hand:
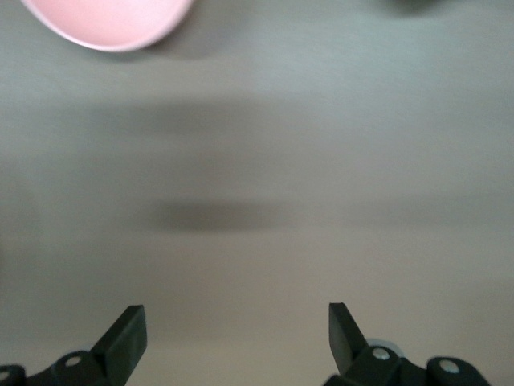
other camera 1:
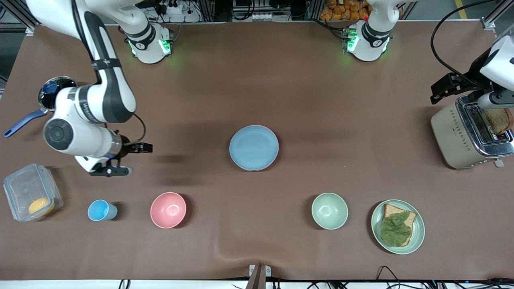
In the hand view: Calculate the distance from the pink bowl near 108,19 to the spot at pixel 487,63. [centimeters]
32.8 centimeters

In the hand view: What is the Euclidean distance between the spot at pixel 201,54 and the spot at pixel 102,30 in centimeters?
8.3 centimeters

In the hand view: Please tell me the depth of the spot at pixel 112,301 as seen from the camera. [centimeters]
35.8 centimeters

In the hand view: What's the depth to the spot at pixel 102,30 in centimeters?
25.6 centimeters

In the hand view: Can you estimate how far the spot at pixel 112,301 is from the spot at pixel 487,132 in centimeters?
42.9 centimeters

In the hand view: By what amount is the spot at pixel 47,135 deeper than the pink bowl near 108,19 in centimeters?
4.2 centimeters

